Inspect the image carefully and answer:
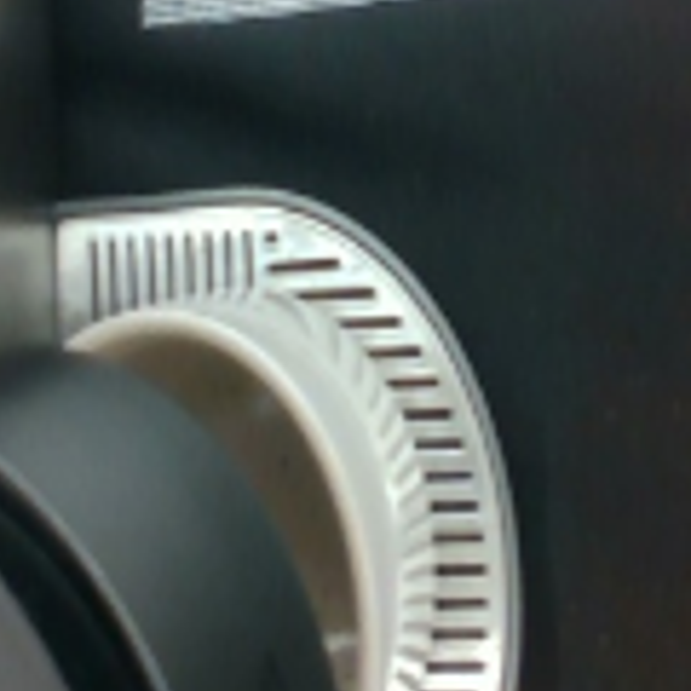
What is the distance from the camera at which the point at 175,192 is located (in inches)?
16.24

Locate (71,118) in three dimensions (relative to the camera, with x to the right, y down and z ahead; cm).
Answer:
(-8.1, -4.5, 41.5)

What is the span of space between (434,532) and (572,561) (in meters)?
0.045

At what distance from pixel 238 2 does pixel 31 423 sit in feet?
0.852

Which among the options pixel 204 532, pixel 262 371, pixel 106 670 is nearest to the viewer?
pixel 106 670

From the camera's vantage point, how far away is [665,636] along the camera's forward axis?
1.305 feet

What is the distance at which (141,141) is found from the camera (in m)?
0.415

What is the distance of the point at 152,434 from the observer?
0.616 ft

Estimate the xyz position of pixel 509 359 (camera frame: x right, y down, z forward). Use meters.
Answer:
(0.047, 0.003, 0.404)

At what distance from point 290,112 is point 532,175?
71 mm

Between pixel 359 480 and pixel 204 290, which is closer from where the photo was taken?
pixel 359 480

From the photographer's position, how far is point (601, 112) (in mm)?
399

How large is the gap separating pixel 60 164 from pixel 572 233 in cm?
14.9

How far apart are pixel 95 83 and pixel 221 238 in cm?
5.6

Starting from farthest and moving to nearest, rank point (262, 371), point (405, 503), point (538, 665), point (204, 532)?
point (538, 665)
point (405, 503)
point (262, 371)
point (204, 532)

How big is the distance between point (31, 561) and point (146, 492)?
25mm

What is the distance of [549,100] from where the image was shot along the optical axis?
0.401 metres

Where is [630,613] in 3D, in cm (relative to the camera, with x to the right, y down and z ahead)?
(7.9, 5.0, 39.9)

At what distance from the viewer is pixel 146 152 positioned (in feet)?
1.361

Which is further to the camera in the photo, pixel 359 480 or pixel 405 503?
pixel 405 503

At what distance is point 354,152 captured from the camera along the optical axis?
40.9 centimetres

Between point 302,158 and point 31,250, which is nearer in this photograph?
point 31,250

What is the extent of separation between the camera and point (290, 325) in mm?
370
